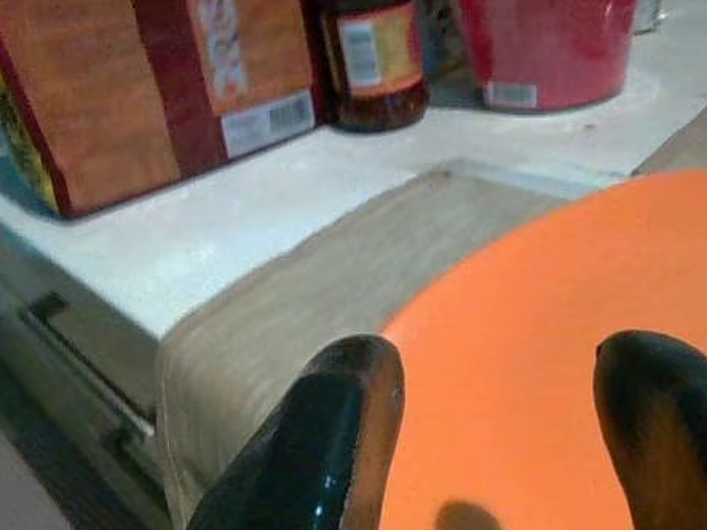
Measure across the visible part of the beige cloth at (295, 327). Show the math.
True span: about 18.5 cm
Opposite edges: (158, 446), (468, 178)
Span in the image = sqrt((468 - 158)^2 + (446 - 178)^2) = 410 px
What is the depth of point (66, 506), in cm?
103.8
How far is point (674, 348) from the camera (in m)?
0.090
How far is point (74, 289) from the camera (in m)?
0.311
